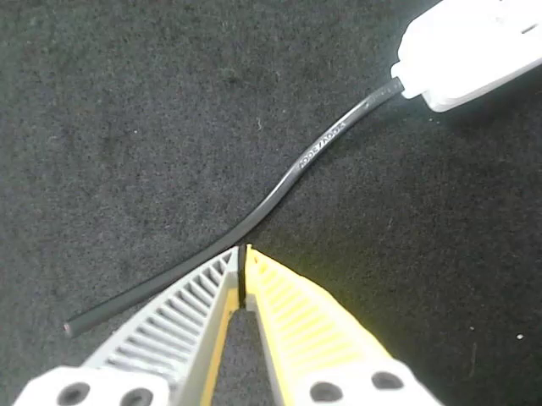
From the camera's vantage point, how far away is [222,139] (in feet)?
0.457

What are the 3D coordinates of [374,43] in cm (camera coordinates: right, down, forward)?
(4.0, -5.5, 13.6)

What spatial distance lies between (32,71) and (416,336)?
17.0 cm

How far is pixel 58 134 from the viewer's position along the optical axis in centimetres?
14.6

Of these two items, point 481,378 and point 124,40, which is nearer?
point 481,378

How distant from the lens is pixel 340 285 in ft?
0.431

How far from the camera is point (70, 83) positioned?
147mm

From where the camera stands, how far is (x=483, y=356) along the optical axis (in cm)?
12.5

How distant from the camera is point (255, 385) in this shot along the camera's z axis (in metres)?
0.132

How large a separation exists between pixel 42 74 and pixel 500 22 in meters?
0.158

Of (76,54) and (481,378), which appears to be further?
(76,54)

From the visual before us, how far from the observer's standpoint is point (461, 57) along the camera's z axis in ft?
0.370

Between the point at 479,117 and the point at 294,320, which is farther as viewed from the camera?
the point at 479,117

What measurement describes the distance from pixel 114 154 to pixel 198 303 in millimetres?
73

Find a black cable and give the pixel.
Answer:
(288, 182)

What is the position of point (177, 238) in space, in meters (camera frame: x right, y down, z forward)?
(-0.030, 0.014, 0.138)

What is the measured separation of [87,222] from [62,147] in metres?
0.030

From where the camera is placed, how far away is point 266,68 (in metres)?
0.140
